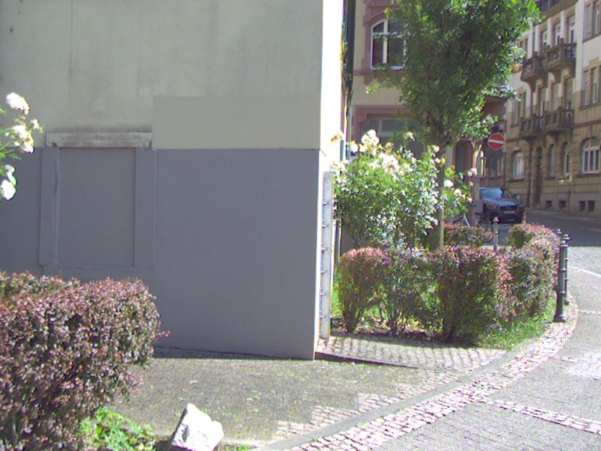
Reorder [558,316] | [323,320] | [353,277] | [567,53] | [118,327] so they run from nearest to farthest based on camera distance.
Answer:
[118,327]
[323,320]
[353,277]
[558,316]
[567,53]

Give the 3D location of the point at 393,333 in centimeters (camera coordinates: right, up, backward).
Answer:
(86, -101, -745)

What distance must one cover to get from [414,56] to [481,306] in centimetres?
590

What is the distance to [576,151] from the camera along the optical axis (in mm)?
42679

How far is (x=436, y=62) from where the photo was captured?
490 inches

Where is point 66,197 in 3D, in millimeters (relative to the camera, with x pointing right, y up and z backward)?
(-2109, 243, -6455)

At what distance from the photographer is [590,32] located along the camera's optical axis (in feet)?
137

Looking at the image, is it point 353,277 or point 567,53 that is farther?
point 567,53

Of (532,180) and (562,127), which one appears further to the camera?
(532,180)

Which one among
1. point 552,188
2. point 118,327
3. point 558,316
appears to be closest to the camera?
point 118,327

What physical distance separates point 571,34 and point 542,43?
3723 millimetres

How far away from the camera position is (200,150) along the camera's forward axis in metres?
6.36

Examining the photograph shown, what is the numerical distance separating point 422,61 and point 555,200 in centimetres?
3513

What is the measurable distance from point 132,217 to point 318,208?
162 cm

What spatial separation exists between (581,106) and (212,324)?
39389mm

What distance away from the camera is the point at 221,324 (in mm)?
6357

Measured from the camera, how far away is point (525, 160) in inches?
1978

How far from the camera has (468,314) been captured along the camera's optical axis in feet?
24.0

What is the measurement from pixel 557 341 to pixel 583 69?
37.4 metres

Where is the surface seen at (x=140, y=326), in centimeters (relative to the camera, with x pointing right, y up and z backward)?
(-141, -86, -642)

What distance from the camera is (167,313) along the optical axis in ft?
21.0

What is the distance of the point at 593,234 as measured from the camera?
92.2 feet

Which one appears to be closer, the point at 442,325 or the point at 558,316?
the point at 442,325
